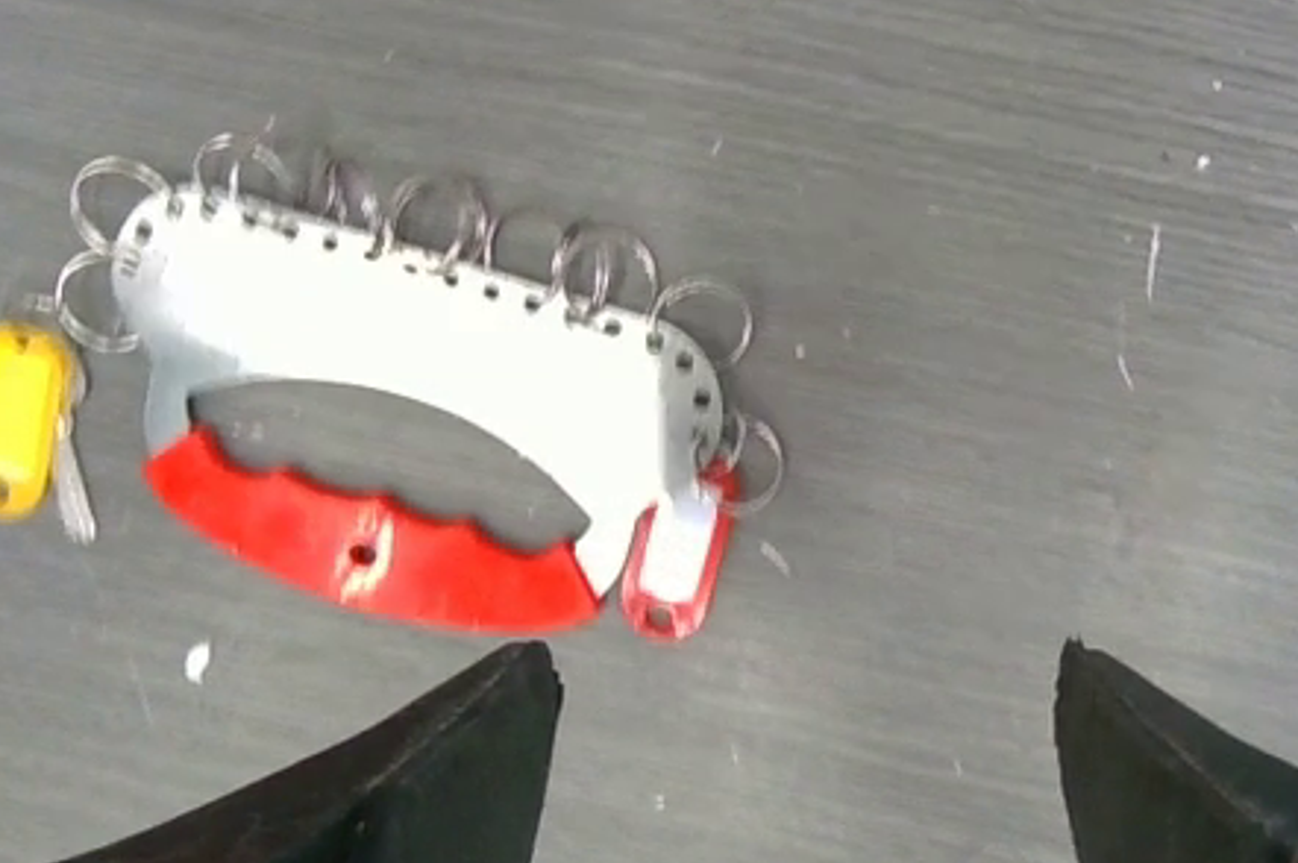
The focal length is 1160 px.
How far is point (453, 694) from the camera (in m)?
0.123
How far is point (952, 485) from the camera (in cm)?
28.0
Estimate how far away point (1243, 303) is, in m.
0.271
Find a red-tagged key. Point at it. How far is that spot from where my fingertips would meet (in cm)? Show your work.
Where the fingertips would meet: at (801, 671), depth ≈ 14.9 cm
Red-tagged key: at (668, 585), depth ≈ 28.2 cm
Forward = object depth - fingertip depth = 28.2 - 14.9 = 13.3 cm
Right of the fingertips ≈ -3.4 cm
Down from the fingertips ≈ -0.5 cm
Total distance = sqrt(forward^2 + right^2 + down^2) = sqrt(13.3^2 + (-3.4)^2 + (-0.5)^2) = 13.7 cm
